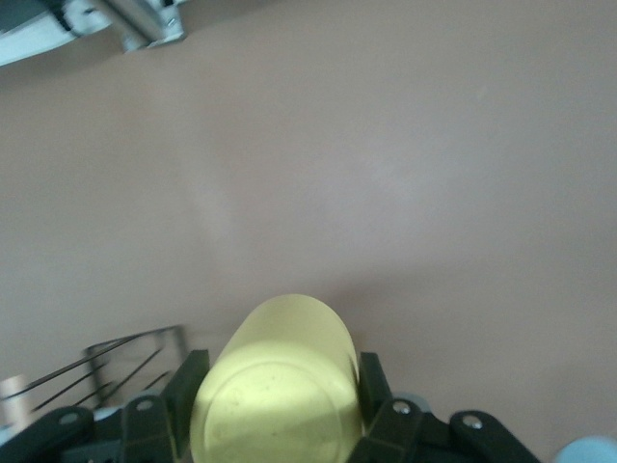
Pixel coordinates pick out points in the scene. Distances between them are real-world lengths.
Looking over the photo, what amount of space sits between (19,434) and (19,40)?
58.7cm

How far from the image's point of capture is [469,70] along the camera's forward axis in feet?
1.41

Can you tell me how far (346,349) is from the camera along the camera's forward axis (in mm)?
149

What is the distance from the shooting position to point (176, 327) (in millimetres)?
473

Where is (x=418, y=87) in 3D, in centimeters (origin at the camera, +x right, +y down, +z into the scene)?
(12.7, -17.1, 43.6)

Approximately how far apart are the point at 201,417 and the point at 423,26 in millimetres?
469

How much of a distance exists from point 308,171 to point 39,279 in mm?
392

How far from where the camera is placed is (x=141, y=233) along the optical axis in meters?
0.48

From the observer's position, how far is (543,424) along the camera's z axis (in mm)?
417

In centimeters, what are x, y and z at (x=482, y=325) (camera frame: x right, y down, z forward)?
(19.7, 10.6, 42.6)

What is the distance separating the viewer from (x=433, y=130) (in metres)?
0.43

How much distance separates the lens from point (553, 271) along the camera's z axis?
1.366 ft

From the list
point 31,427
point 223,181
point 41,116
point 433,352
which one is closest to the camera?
point 31,427

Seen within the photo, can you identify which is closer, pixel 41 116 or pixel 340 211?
pixel 340 211

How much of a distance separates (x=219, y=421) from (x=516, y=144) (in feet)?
1.42

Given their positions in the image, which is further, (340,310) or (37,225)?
(37,225)

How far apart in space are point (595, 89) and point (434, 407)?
403 mm

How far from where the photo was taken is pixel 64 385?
1.616ft

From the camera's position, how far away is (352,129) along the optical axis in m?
0.45

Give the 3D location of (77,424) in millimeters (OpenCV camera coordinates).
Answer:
(-65, 53, 102)

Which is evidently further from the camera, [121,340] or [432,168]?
[121,340]

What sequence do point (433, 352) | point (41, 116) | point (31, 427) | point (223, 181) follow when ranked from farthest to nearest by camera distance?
point (41, 116), point (223, 181), point (433, 352), point (31, 427)

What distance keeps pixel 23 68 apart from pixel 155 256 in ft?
1.05
